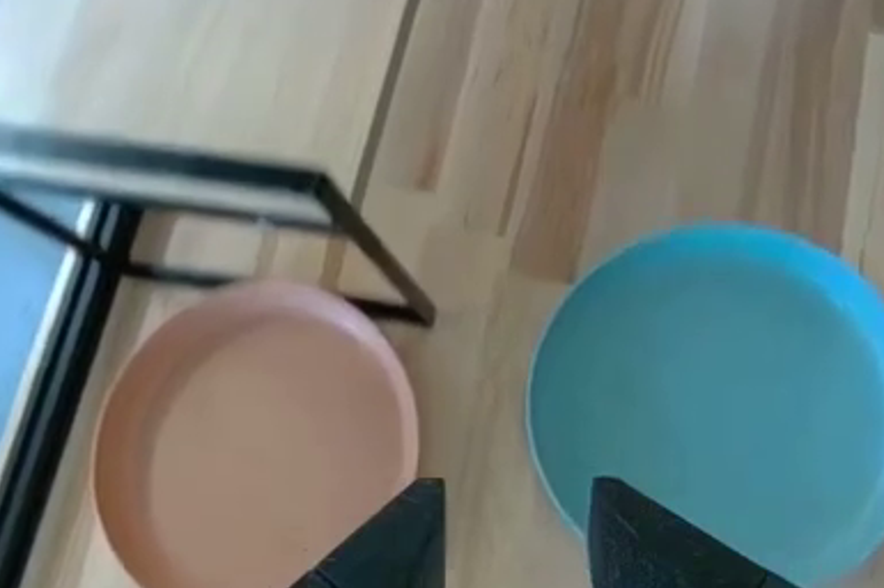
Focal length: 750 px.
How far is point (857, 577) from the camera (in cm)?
34.8
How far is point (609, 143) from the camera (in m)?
0.42
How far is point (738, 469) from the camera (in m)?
0.37
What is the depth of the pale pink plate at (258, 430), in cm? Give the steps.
Physical span ~ 18.5 cm
Opposite edges: (116, 550), (375, 327)
Span in pixels = sqrt((375 - 116)**2 + (550 - 327)**2) = 342 px
Depth = focal length * physical span / span in pixels = 750 * 18.5 / 342 = 40.6 cm
